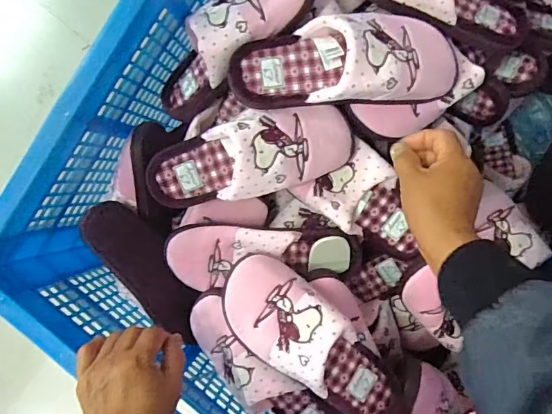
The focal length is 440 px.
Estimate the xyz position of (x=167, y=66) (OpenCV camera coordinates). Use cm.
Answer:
(-13.9, -17.9, 55.9)

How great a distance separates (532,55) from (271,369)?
1.734 feet

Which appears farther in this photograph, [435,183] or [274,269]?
[274,269]

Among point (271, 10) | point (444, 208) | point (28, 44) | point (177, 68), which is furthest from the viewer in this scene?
point (28, 44)

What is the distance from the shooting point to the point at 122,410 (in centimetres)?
40.4

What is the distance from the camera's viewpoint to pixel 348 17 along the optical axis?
45.1cm

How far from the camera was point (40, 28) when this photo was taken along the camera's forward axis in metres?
1.36

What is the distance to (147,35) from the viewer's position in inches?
18.45

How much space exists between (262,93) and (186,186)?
0.475 feet

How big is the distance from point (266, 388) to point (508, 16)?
51.0cm

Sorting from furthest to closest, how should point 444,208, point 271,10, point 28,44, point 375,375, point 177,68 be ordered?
point 28,44, point 177,68, point 375,375, point 271,10, point 444,208

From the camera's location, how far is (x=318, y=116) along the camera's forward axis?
0.50 meters

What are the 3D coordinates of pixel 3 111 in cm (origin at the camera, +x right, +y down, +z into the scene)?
(-88.2, -31.1, 139.8)

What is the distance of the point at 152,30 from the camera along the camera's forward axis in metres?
0.47

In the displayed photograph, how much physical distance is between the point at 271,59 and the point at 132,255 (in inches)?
11.96

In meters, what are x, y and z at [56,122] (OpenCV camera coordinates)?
(-0.224, -0.086, 0.442)

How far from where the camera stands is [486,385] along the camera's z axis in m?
0.29

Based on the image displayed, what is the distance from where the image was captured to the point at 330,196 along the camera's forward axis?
545 mm

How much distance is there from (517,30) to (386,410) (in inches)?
18.19

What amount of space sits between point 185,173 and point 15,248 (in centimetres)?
20.8

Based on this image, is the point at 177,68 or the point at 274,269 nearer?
the point at 274,269

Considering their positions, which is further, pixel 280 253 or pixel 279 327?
pixel 280 253

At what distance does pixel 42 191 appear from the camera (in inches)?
18.78
